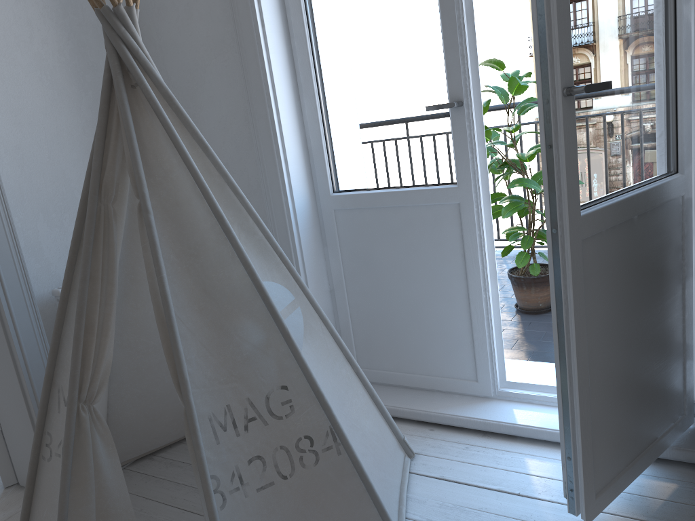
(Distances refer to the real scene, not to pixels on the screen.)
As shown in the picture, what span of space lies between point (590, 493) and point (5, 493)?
1.91 meters

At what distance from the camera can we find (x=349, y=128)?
84.4 inches

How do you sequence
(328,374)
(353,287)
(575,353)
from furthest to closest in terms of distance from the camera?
(353,287)
(328,374)
(575,353)

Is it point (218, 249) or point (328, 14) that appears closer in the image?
point (218, 249)

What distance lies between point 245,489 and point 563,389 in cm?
78

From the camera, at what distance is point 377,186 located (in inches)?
84.7

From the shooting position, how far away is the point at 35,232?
200 cm

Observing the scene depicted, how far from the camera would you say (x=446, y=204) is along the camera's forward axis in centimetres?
202

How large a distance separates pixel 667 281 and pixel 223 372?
1.18 metres

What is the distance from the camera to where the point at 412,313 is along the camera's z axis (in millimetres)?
2216

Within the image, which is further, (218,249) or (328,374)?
(328,374)

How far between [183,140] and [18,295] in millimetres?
820

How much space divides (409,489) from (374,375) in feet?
2.07

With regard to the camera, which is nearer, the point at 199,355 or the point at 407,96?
the point at 199,355

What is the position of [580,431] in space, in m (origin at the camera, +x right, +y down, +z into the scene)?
(0.54, 0.38, 1.39)

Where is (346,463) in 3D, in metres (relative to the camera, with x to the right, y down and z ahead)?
(0.00, 0.50, 1.52)

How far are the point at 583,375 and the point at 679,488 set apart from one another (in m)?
0.57

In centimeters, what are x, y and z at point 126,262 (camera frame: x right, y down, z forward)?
(-66, -1, 178)

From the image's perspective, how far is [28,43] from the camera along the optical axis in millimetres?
1977

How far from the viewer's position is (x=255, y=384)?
4.86 feet

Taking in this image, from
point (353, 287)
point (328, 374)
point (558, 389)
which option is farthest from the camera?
point (353, 287)

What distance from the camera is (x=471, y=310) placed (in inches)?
82.0

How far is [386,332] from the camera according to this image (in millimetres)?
2299
